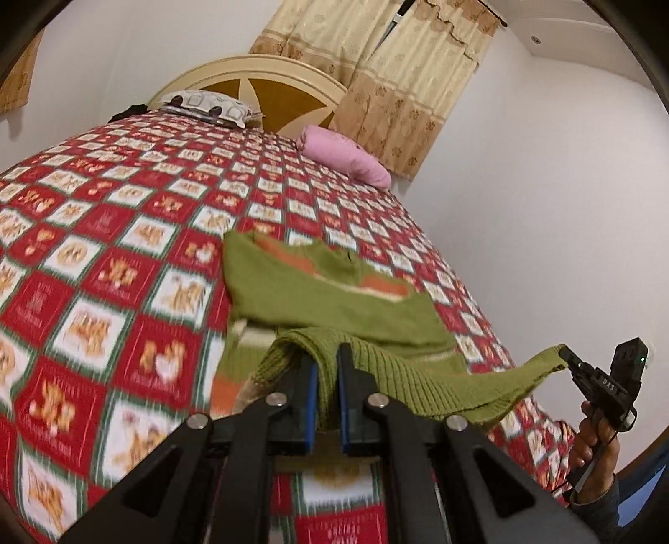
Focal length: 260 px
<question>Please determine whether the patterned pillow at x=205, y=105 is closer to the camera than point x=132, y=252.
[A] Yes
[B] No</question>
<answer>[B]</answer>
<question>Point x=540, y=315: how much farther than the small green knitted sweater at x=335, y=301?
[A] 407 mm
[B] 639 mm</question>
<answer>[B]</answer>
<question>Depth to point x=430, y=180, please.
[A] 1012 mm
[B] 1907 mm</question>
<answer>[B]</answer>
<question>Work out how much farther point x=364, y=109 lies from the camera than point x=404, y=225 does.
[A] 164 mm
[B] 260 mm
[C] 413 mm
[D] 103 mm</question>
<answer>[C]</answer>
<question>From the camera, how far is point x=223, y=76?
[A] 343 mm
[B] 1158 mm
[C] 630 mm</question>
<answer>[B]</answer>
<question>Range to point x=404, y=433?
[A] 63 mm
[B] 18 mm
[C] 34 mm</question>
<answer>[A]</answer>
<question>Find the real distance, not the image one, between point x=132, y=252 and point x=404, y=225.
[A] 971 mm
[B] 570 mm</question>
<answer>[A]</answer>
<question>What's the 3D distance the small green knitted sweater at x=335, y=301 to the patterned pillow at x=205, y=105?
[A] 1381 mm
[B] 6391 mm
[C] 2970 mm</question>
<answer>[A]</answer>
